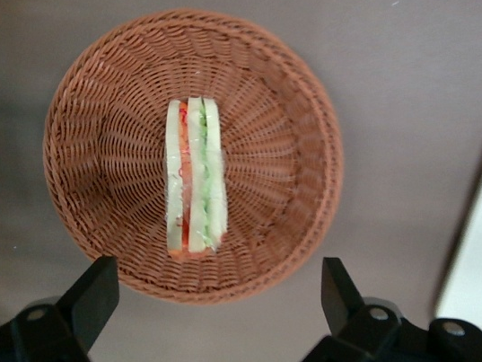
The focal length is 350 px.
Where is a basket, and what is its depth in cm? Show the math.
Location: (274, 93)
Opposite edges: (73, 64), (314, 247)
Apparent size = sqrt((314 - 73)^2 + (247 - 64)^2) = 303 px
Real size: about 28.8 cm
Depth = focal length * real size / apparent size = 350 * 28.8 / 303 = 33.3 cm
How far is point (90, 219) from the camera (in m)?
0.372
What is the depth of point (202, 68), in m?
0.358
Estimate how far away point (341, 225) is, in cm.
39.7
